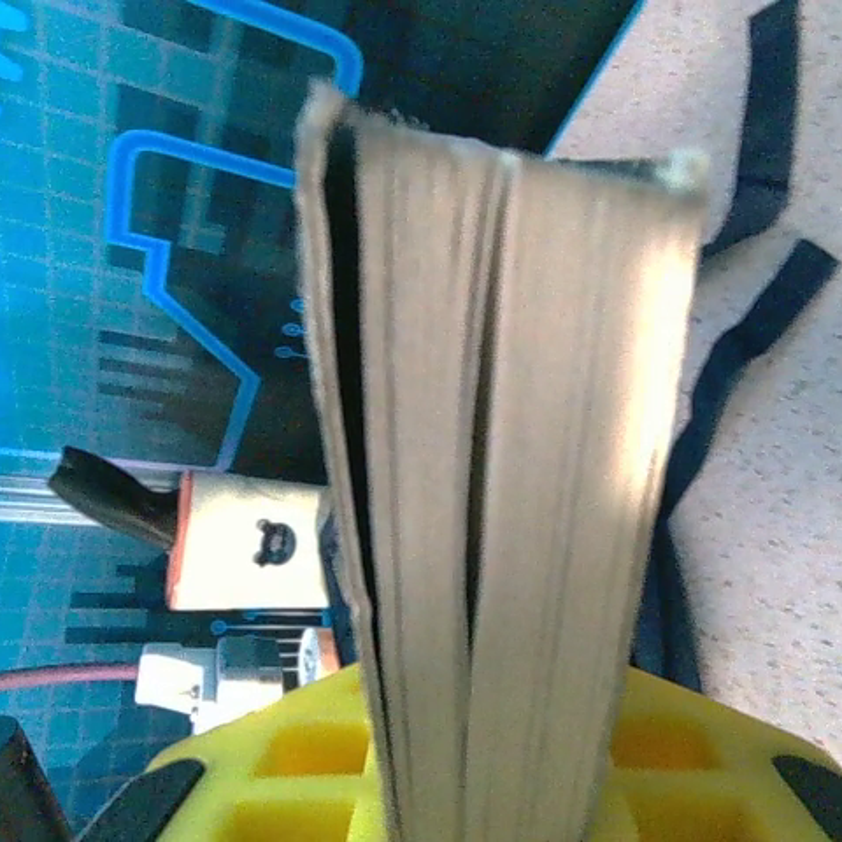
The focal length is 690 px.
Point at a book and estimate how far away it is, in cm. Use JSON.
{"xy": [497, 293], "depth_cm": 4.5}
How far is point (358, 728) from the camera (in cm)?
7.1
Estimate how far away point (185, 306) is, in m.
0.64
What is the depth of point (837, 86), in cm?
28.8
